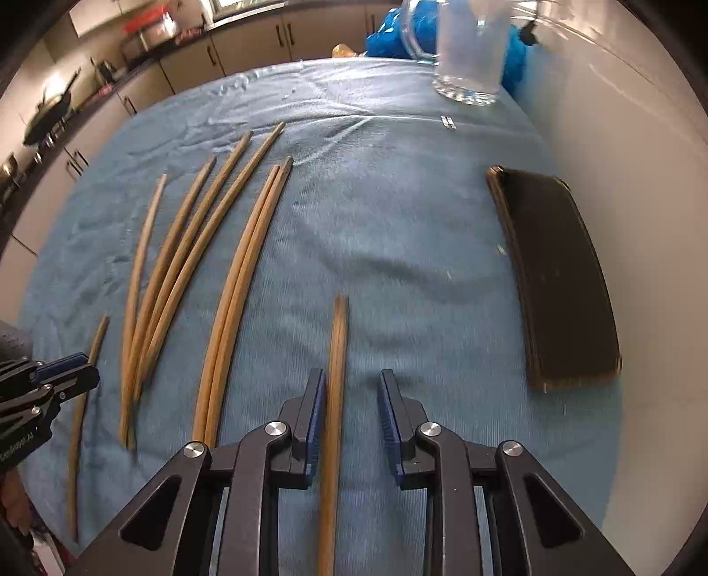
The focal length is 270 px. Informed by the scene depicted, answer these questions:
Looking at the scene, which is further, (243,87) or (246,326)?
(243,87)

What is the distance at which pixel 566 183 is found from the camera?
15.6 cm

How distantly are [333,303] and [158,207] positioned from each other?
0.191 meters

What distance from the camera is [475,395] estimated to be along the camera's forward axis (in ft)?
0.402

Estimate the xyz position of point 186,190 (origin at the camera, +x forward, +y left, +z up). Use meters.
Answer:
(0.192, 0.143, 0.101)

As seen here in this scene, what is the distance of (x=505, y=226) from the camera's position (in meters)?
0.153

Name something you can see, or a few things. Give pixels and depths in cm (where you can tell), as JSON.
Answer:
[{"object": "black flat case", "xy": [562, 275], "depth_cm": 13.2}, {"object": "clear glass mug", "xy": [468, 44]}]

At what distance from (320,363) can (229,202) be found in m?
0.135

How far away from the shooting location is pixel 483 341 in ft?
0.434

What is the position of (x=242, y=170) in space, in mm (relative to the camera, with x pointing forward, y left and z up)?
(186, 85, 108)

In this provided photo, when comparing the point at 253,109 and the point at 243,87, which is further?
the point at 243,87

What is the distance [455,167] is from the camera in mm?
178

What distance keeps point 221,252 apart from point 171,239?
52 millimetres

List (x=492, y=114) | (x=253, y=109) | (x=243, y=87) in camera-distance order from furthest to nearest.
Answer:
(x=243, y=87) > (x=253, y=109) > (x=492, y=114)

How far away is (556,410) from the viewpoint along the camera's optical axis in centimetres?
11.2

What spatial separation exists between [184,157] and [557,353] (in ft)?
1.161

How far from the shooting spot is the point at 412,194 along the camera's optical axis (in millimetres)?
170

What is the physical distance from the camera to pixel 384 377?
0.117 metres
